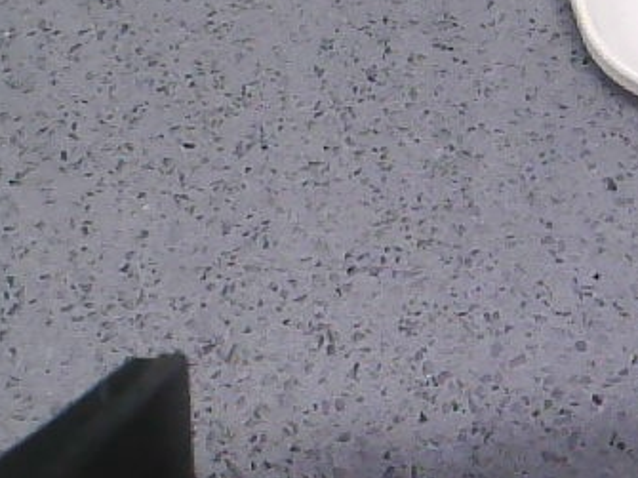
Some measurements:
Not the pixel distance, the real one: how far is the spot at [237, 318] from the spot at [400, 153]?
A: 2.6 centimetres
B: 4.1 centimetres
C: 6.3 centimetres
C

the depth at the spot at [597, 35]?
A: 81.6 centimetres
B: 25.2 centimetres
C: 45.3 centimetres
B

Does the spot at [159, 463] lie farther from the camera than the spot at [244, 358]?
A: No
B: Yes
A

